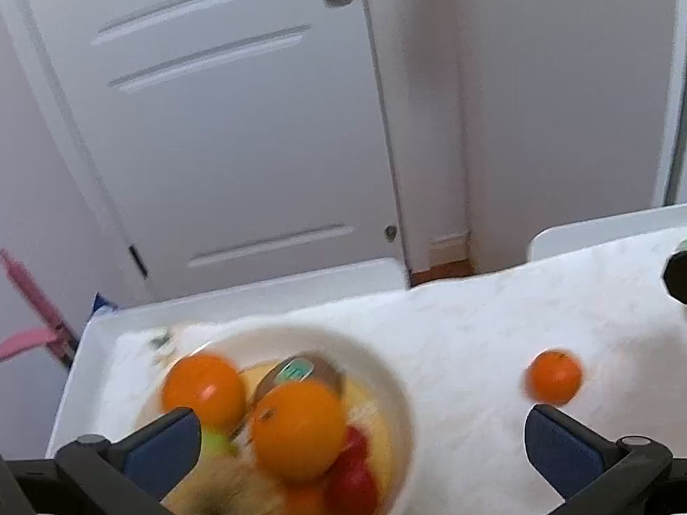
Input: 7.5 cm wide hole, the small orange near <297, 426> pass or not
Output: yes
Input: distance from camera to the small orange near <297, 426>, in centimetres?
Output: 26.4 cm
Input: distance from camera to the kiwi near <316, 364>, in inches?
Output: 13.1 in
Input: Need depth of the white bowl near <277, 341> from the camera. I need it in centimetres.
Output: 37.5 cm
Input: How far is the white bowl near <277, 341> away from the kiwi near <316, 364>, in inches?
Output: 2.2 in
